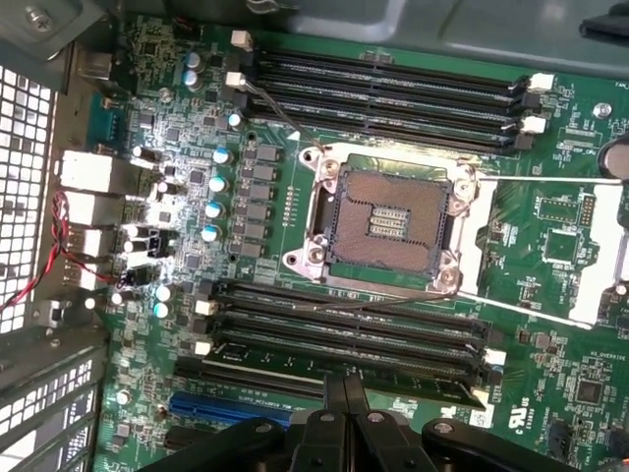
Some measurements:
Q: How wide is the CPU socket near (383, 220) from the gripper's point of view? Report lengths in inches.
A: 3
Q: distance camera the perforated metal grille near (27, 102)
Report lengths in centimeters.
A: 16
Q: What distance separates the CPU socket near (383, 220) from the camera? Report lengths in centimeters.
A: 21
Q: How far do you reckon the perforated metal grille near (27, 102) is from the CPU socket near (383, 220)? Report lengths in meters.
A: 0.17
